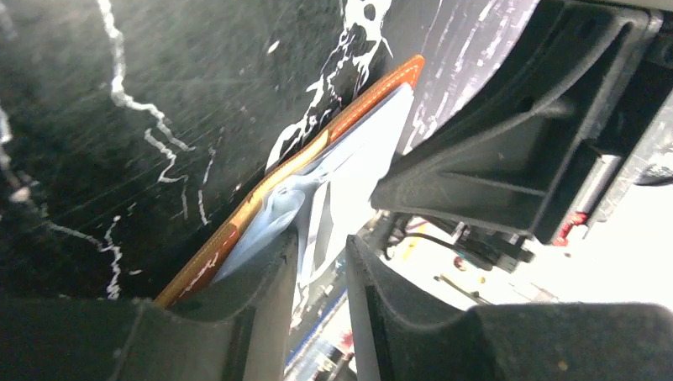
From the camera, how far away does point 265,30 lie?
0.248 ft

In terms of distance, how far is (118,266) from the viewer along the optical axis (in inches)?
2.99

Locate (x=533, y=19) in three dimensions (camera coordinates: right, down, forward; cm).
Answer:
(8.9, -7.7, 16.7)

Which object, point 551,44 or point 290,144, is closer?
point 290,144

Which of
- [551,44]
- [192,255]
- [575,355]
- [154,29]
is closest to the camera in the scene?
[575,355]

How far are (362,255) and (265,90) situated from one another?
0.056 metres

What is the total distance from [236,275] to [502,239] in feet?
1.338

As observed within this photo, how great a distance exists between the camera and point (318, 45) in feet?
0.315

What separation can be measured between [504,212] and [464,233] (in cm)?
29.3

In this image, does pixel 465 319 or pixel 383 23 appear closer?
pixel 465 319

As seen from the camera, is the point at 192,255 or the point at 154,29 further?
the point at 192,255

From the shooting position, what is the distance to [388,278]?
0.093 m

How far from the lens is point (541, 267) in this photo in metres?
0.415

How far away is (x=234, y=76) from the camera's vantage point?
0.246ft

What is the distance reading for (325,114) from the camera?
0.122 metres

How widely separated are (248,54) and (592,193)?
0.157 metres

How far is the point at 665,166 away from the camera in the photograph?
166 mm

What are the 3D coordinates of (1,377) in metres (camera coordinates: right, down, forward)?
(-0.027, 0.015, 0.028)

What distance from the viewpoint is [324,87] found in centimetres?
11.1

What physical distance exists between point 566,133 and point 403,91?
2.79 inches

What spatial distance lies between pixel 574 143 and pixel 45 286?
181 mm

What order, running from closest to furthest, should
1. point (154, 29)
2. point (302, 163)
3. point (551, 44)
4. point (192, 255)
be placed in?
1. point (154, 29)
2. point (192, 255)
3. point (302, 163)
4. point (551, 44)

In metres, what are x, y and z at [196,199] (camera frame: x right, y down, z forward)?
(-0.034, 0.002, 0.087)
